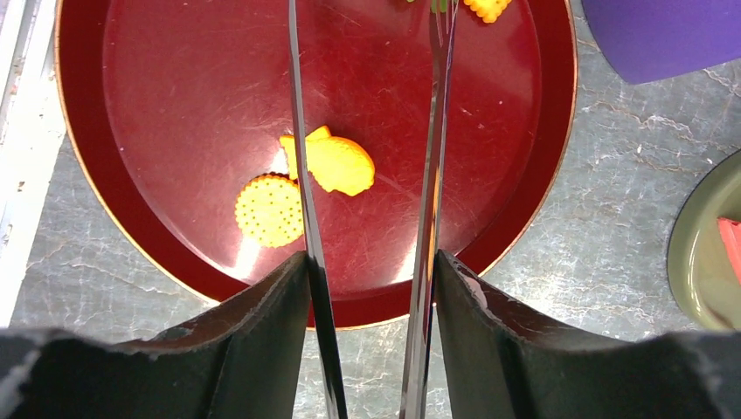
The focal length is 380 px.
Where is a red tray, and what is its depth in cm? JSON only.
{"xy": [173, 65], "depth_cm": 23.1}
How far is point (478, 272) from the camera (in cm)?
25.5
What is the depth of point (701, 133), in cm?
27.5
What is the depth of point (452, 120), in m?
0.253
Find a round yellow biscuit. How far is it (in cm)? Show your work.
Pixel: (268, 214)
Edge pixels: (264, 175), (272, 247)
Size in the image = √((272 - 264)² + (247 - 175)²) = 72 px
Real size ≈ 4.7 cm
Distance = focal length × real size / size in the image = 380 × 4.7 / 72 = 24.8 cm
